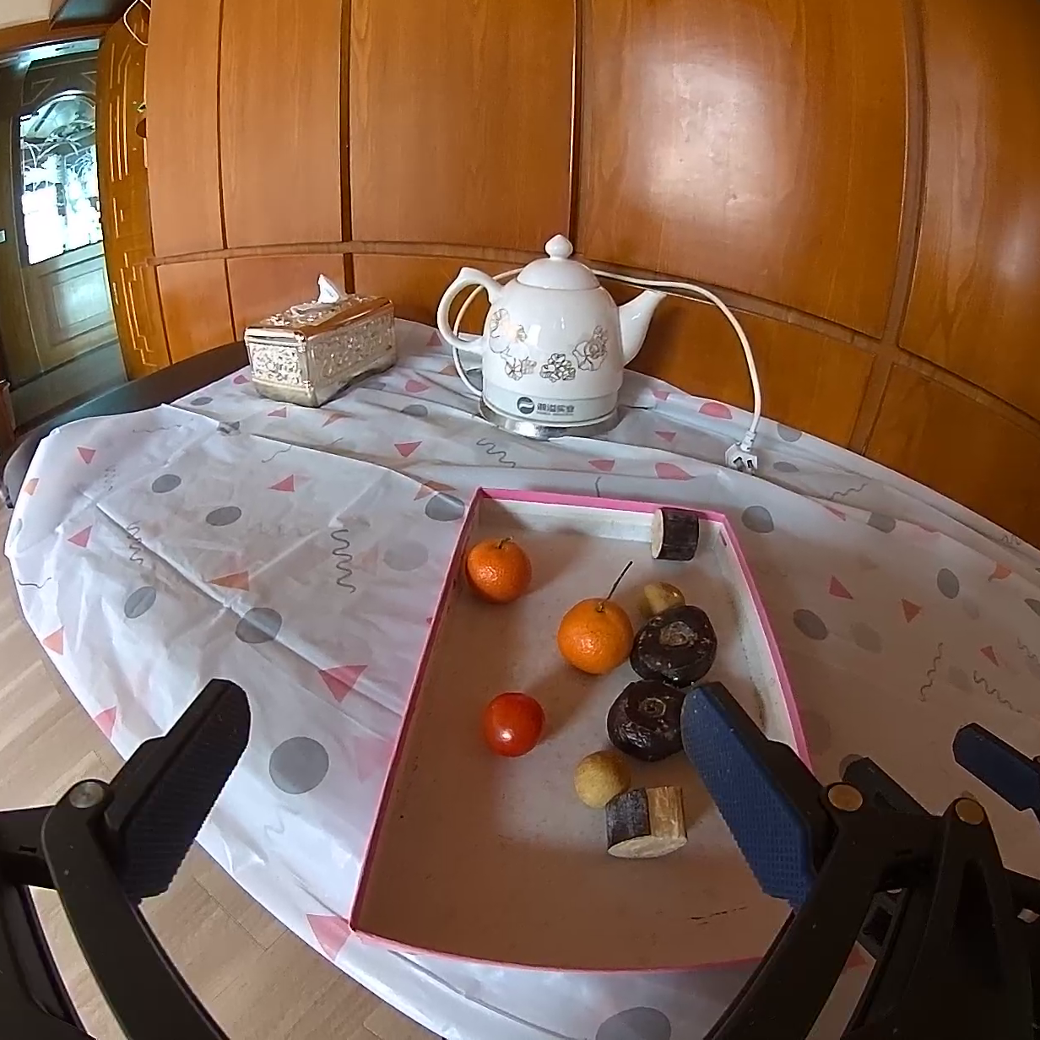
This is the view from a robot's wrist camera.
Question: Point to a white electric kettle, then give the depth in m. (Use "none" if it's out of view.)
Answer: [548, 348], 0.456 metres

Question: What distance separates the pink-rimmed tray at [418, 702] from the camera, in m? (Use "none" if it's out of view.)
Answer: 0.229 metres.

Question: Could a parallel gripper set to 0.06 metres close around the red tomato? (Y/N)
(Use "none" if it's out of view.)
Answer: Y.

